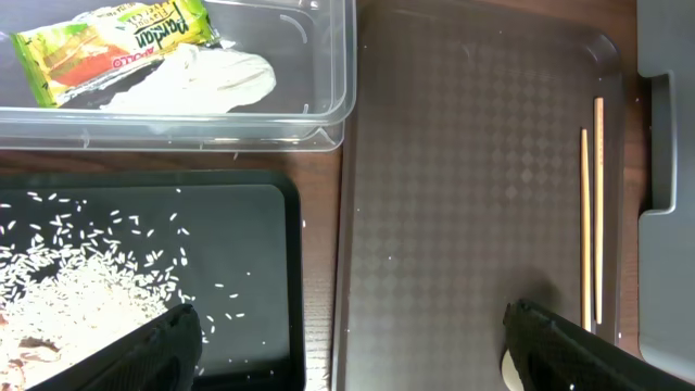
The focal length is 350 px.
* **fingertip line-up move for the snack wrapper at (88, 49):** 19.3 cm to the left, 5.6 cm up.
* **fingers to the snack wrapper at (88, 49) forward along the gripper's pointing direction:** 20.7 cm.
